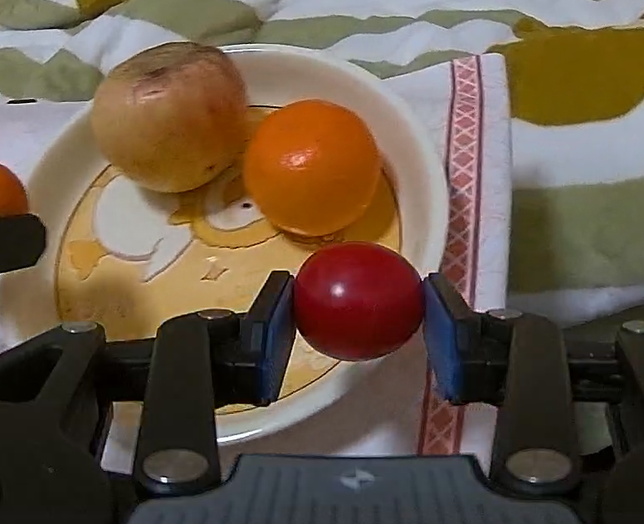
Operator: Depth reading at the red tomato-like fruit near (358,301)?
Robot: Estimated at 5.3 inches.
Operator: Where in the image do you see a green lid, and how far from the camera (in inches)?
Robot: I don't see any green lid in this image.
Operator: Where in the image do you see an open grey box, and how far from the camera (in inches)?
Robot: This image doesn't seem to have an open grey box in it.
